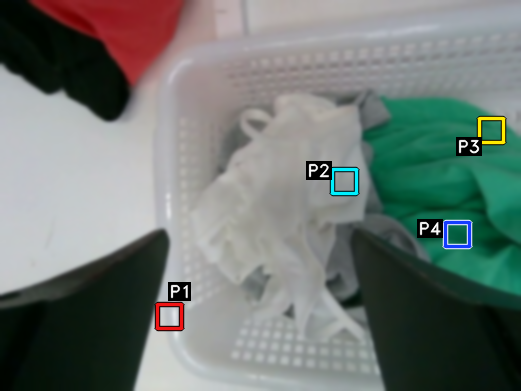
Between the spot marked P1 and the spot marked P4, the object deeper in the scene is the spot marked P1.
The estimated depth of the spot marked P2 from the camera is 230 mm.
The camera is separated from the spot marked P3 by 229 mm.
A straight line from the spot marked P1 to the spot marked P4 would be 225 mm long.
